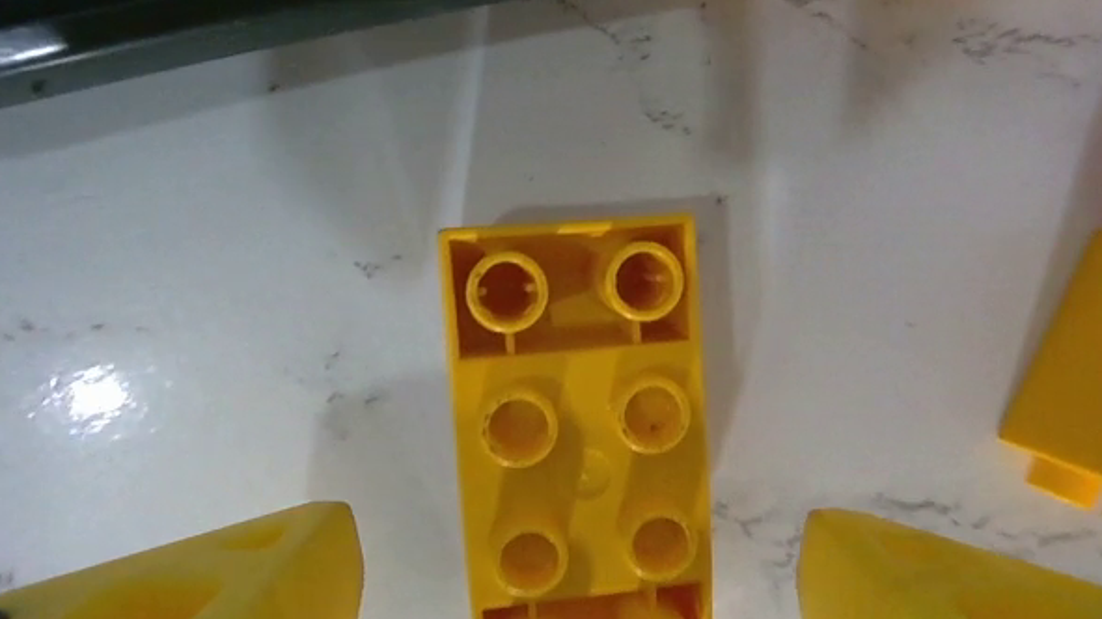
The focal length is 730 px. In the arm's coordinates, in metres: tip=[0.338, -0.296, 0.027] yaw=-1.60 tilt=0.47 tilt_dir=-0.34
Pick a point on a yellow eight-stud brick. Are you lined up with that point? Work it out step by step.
Yellow eight-stud brick: at (580, 461)
Where the gripper would land: (581, 545)
Error right in the picture ≈ -0.001 m
Error up in the picture ≈ 0.012 m
Picture right, in the arm's axes = (cos(yaw), sin(yaw)) = (cos(-1.60), sin(-1.60)) = (-0.029, -1.000)
Picture up, in the arm's axes = (-sin(yaw), cos(yaw)) = (1.000, -0.029)
Move = error right * picture right + error up * picture up = -0.001 * (-0.029, -1.000) + 0.012 * (1.000, -0.029) = (0.012, 0.001) m
New position = tip + move = (0.338, -0.296) + (0.012, 0.001) = (0.350, -0.295) m
Distance to move = sqrt(0.012^2 + 0.001^2) = 0.012 m
Lined up (within 0.02 m)? 0.012 < 0.02, so yes
